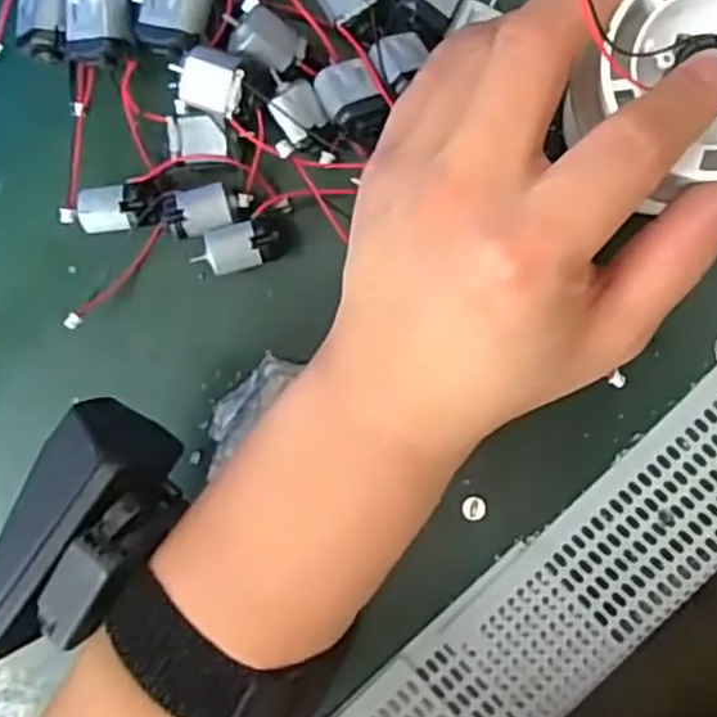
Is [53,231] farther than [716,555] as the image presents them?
Yes

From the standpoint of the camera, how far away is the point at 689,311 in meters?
0.255

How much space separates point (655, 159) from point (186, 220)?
0.543 feet

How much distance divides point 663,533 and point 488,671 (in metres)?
0.077

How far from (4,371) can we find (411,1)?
0.667 ft

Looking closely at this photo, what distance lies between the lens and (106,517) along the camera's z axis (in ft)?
0.780

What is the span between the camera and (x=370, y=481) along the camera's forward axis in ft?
0.676

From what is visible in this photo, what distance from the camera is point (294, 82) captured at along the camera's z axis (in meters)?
0.261

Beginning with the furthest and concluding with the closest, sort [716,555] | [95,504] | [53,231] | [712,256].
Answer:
1. [53,231]
2. [716,555]
3. [95,504]
4. [712,256]

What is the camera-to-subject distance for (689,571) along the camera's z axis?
26.5 cm

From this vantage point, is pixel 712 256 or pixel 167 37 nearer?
pixel 712 256

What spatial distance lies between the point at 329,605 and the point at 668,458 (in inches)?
4.84

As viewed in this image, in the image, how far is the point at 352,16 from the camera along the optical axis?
0.249 meters

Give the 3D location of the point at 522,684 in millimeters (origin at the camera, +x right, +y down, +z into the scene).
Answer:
(59, 111, 285)

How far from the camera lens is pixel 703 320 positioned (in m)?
0.254

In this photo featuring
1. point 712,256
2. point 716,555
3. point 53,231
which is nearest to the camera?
point 712,256

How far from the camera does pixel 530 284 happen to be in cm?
16.5

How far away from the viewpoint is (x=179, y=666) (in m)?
0.231

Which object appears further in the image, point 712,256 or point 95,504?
point 95,504

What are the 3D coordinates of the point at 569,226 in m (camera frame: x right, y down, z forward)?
(0.045, -0.028, 0.158)

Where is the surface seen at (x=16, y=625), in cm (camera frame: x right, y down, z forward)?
(-9.1, 7.1, 25.2)

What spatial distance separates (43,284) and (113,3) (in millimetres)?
105

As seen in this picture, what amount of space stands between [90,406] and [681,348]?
0.187m
